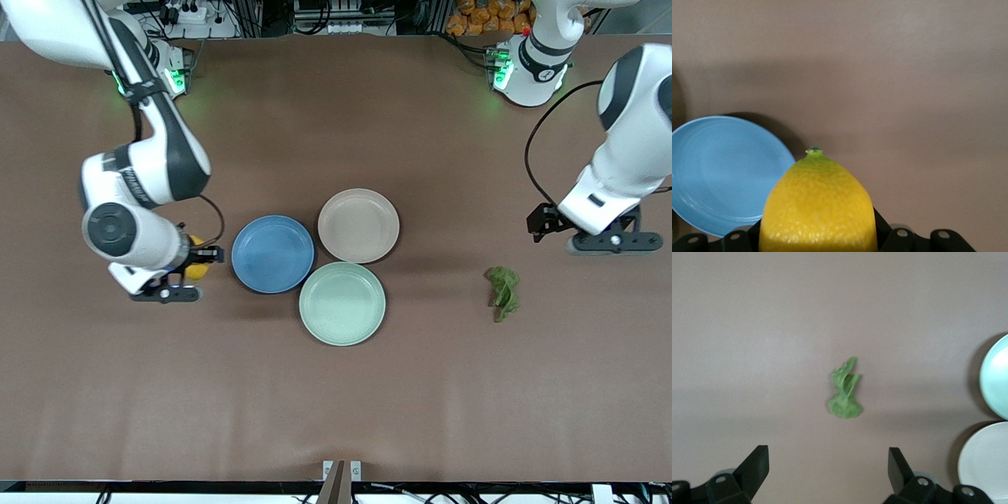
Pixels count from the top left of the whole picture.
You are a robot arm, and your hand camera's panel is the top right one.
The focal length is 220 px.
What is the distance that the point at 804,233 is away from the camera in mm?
91

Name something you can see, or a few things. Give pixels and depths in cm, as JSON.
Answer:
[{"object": "lemon", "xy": [818, 209], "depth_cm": 9.5}, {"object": "empty blue plate", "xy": [711, 171], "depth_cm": 32.1}]

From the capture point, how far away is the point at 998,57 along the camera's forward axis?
0.916 feet

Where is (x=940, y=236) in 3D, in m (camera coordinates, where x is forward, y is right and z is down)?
(0.103, 0.047, 0.052)

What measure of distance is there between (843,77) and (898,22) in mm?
93

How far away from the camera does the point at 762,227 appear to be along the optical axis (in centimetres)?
10.2

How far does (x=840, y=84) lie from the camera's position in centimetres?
29.0

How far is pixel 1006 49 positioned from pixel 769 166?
346mm

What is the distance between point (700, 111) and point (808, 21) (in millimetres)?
188

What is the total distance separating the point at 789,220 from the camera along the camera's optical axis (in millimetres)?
94

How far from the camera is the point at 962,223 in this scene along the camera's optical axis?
14.21 inches

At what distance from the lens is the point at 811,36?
0.891 ft

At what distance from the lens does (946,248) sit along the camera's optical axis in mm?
94

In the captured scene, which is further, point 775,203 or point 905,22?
point 905,22

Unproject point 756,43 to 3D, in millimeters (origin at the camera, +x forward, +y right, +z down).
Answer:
(274, -103, -103)

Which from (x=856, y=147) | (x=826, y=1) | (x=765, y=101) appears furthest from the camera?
(x=856, y=147)

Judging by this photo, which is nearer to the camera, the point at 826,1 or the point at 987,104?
the point at 826,1

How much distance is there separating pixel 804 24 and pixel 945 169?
28.1cm
